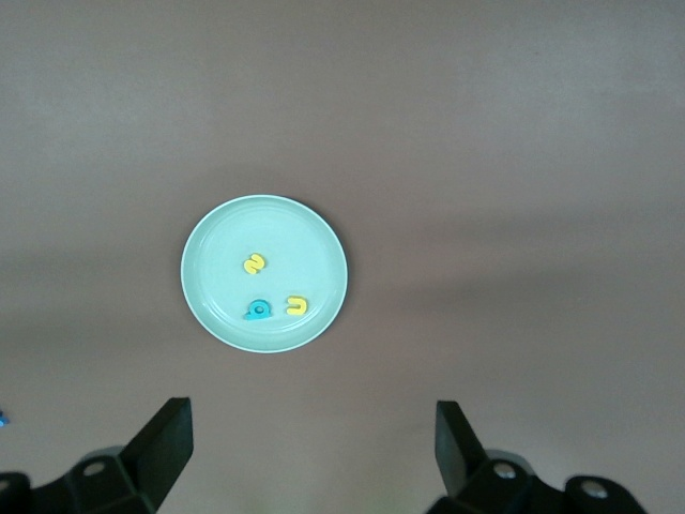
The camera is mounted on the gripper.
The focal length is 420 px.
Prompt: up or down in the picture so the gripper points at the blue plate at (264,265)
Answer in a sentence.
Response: It's up.

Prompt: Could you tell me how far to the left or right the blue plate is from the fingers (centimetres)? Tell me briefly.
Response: Around 8.6 cm left.

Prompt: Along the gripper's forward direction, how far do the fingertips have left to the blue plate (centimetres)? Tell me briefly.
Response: Still 35.8 cm.

